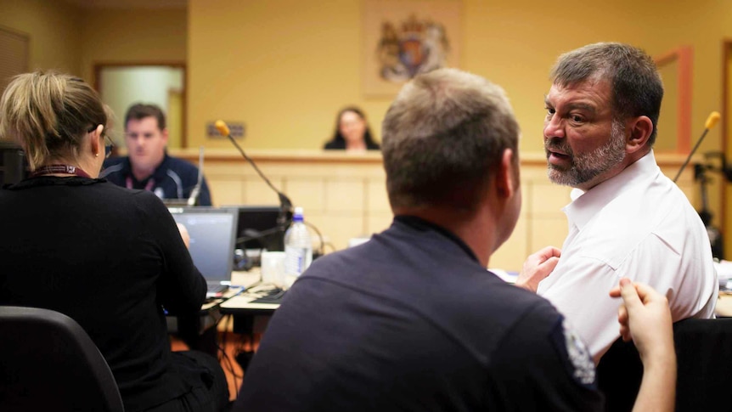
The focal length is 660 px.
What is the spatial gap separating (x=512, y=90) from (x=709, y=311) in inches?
189

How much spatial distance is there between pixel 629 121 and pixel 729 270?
96 cm

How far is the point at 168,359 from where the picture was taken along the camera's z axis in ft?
5.09

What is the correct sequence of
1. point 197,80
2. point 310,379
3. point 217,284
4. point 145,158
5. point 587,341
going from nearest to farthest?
point 310,379 < point 587,341 < point 217,284 < point 145,158 < point 197,80

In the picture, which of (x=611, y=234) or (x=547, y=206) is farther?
(x=547, y=206)

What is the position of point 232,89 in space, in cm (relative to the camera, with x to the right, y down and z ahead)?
(-121, -106, 604)

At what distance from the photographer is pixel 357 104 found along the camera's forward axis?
602 centimetres

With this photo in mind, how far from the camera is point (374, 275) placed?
0.73m

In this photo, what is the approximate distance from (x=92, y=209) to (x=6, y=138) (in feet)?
1.28

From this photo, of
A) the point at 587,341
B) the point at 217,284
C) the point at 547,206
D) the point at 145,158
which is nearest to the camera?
the point at 587,341

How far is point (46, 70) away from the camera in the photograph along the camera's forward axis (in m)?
1.50

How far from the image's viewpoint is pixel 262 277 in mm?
2273

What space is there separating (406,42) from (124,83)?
3.78 m

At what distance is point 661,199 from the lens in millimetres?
1333

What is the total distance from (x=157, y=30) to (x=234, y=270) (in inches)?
207

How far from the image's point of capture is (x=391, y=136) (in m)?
0.79

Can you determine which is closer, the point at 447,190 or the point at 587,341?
the point at 447,190

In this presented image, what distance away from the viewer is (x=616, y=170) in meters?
1.49

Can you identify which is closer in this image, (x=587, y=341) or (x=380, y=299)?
(x=380, y=299)

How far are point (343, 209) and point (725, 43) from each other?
11.9ft

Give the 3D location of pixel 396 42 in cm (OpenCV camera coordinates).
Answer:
(28, -146, 592)

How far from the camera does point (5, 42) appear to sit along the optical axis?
5.78m

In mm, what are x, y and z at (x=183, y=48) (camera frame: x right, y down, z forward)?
(-1947, -1679, 7105)
